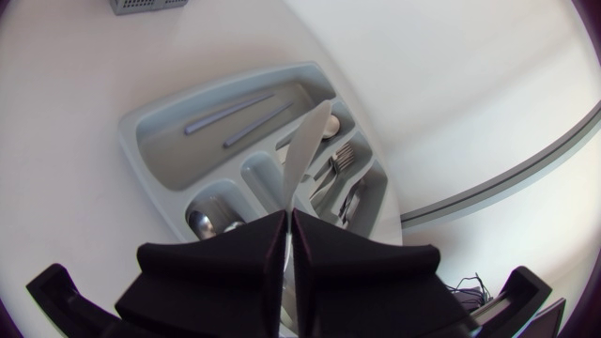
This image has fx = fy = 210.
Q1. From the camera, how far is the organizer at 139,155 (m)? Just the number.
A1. 0.139

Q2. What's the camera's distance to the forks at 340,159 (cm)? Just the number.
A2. 38.7

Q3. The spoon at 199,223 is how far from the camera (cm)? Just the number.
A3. 16.6

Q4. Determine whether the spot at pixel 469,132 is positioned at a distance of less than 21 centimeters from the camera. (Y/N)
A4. N

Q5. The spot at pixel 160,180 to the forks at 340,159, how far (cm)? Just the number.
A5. 30.3

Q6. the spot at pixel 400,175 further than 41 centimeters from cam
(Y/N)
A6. Y

